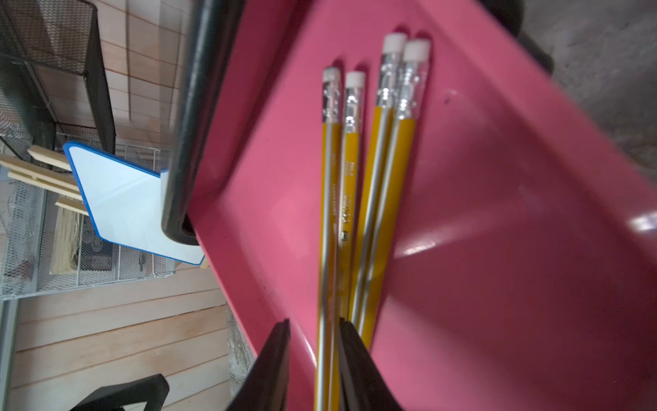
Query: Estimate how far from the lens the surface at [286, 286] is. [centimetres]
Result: 14.7 centimetres
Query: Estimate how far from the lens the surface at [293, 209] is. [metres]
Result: 0.125 metres
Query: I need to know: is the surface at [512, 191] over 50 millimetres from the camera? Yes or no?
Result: Yes
